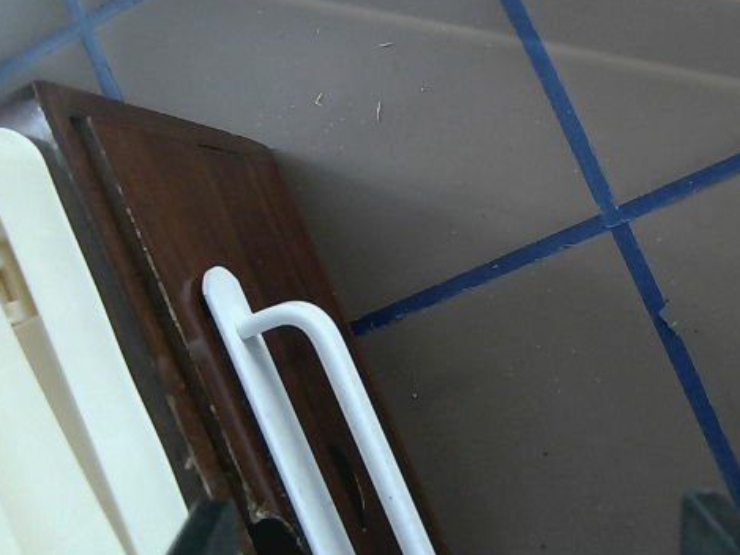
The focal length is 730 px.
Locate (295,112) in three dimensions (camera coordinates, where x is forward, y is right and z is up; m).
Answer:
(0.416, -0.042, 0.094)

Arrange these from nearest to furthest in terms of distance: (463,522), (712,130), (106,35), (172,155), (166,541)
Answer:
(166,541)
(172,155)
(712,130)
(463,522)
(106,35)

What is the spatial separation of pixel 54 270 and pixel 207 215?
0.100 m

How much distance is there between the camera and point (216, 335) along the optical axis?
25.7cm

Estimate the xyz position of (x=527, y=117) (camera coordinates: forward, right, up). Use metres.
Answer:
(0.385, 0.084, 0.085)

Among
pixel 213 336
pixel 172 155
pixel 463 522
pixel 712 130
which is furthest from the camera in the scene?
pixel 463 522

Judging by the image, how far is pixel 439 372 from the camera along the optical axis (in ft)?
1.331

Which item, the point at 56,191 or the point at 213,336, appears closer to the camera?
the point at 56,191

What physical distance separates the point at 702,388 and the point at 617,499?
0.074 meters

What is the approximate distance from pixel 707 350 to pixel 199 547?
12.44 inches

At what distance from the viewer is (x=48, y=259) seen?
204mm

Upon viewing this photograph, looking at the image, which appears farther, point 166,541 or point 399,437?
point 399,437

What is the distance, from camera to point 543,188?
0.385 meters

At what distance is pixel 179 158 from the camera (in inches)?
11.68

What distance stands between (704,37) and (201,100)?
0.278 m

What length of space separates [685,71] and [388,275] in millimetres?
188

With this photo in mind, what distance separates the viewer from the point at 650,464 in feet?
1.252

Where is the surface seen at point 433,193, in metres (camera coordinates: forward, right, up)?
(0.400, 0.035, 0.046)

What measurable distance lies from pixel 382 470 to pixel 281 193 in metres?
0.193

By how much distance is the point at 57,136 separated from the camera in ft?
0.734

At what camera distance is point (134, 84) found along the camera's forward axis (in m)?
0.439

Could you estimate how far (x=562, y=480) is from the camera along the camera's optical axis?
15.49 inches
